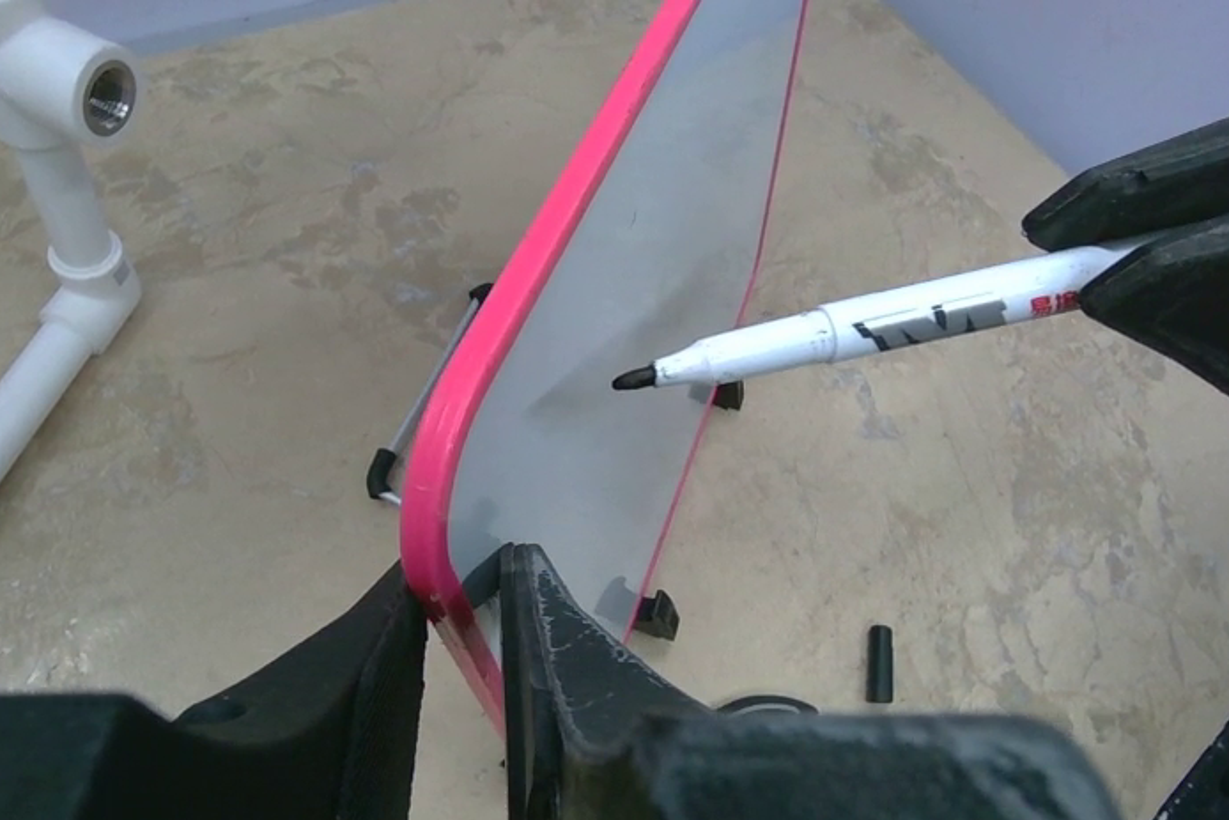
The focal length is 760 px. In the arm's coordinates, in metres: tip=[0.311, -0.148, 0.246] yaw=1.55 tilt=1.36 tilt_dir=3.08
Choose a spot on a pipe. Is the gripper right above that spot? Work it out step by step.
Pipe: pixel (48, 75)
Going straight down, the gripper lands at: (475, 556)
Gap right in the image ≈ -0.146 m
Gap up in the image ≈ 0.183 m
Image right, in the arm's axes = (cos(yaw), sin(yaw)) = (cos(1.55), sin(1.55)) = (0.021, 1.000)
Image up, in the arm's axes = (-sin(yaw), cos(yaw)) = (-1.000, 0.021)
Move = gap right × image right + gap up × image up = -0.146 × (0.021, 1.000) + 0.183 × (-1.000, 0.021) = (-0.186, -0.142) m
Goal = tip + move = (0.311, -0.148) + (-0.186, -0.142) = (0.125, -0.290) m
Length of the move = √((-0.186)² + (-0.142)²) = 0.234 m
Lined up (within 0.02 m)? 0.234 ≥ 0.02, so no
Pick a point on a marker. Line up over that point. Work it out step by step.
Marker: pixel (997, 296)
Going straight down, the gripper lands at: (475, 556)
Gap right in the image ≈ 0.075 m
Gap up in the image ≈ 0.027 m
Image right, in the arm's axes = (cos(yaw), sin(yaw)) = (cos(1.55), sin(1.55)) = (0.021, 1.000)
Image up, in the arm's axes = (-sin(yaw), cos(yaw)) = (-1.000, 0.021)
Move = gap right × image right + gap up × image up = 0.075 × (0.021, 1.000) + 0.027 × (-1.000, 0.021) = (-0.025, 0.076) m
Goal = tip + move = (0.311, -0.148) + (-0.025, 0.076) = (0.286, -0.072) m
Length of the move = √((-0.025)² + 0.076²) = 0.080 m
Lined up already (within 0.02 m)? 0.080 ≥ 0.02, so no
